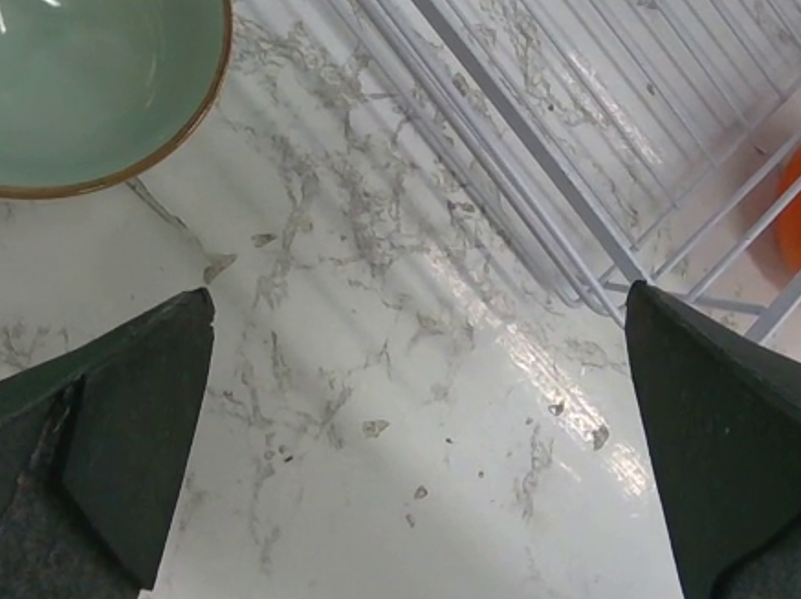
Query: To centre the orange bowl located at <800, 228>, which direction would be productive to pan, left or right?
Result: Right
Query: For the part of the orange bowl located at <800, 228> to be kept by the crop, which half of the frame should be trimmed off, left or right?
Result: Left
